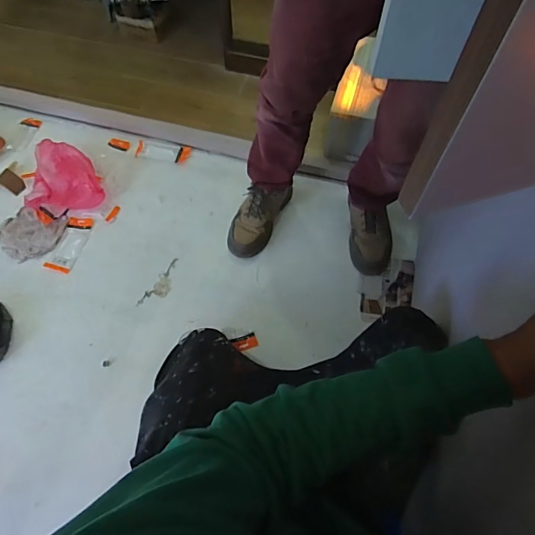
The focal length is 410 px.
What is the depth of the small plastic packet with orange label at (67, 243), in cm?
113.0
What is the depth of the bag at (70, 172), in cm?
117.6
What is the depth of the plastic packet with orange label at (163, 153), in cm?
128.6
